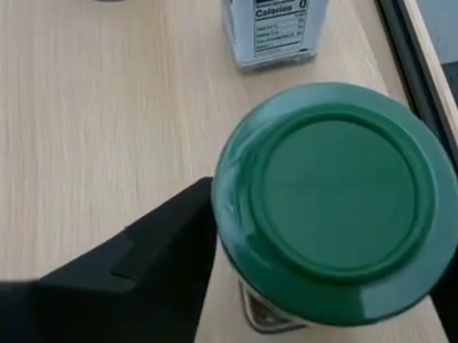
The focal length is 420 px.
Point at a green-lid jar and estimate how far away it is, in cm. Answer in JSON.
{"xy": [338, 194], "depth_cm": 7.2}
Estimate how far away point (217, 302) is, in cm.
16.3
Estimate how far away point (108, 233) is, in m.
0.172
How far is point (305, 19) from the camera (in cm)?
17.7
